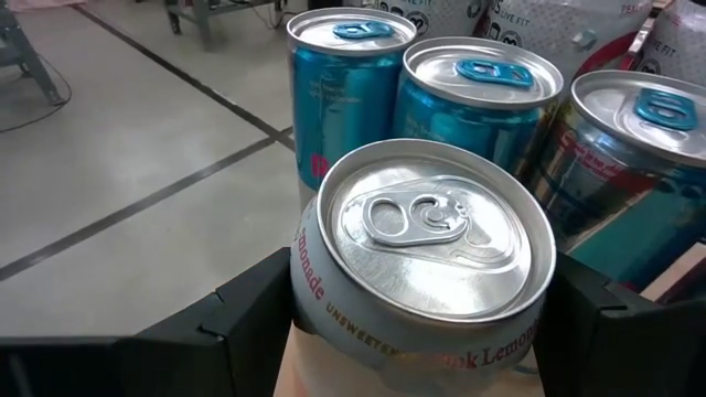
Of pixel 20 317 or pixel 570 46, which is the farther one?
pixel 20 317

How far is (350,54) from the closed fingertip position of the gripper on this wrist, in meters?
0.071

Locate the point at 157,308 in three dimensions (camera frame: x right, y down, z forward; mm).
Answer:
(-694, 374, 1242)

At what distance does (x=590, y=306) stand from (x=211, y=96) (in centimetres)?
257.8

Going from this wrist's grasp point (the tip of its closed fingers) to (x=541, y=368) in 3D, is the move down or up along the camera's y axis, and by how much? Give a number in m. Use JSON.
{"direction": "down", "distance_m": 0.018}

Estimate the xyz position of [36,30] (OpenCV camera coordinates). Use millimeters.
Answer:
(-2669, -1436, 2973)

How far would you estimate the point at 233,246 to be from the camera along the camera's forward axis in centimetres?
144.8

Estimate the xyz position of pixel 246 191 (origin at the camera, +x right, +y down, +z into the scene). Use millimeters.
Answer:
(-513, -48, 1688)

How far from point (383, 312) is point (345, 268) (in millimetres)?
11

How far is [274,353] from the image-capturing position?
8.2 centimetres

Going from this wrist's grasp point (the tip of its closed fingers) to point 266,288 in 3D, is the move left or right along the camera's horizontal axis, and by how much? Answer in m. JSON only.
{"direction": "left", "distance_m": 0.029}

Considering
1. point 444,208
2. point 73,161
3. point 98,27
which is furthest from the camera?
point 98,27

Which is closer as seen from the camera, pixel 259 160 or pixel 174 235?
pixel 174 235

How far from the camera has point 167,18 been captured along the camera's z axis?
3383 millimetres

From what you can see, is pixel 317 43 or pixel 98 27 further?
pixel 98 27

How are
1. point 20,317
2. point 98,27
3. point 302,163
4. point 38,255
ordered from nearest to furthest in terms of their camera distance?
point 302,163
point 20,317
point 38,255
point 98,27

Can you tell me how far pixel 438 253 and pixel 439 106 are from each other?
0.050 meters

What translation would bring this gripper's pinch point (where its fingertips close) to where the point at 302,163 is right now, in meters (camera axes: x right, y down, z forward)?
(-0.035, -0.037, 0.057)

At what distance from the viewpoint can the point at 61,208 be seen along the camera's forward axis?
156.8 cm

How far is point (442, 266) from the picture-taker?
0.074 metres

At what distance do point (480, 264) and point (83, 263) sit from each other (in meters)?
1.696

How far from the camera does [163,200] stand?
64.21 inches

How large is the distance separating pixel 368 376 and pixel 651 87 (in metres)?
0.121

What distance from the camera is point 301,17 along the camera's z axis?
0.469 ft

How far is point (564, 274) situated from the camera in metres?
0.079

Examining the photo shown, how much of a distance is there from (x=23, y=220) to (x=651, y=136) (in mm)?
2064

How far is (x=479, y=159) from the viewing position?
3.61 inches
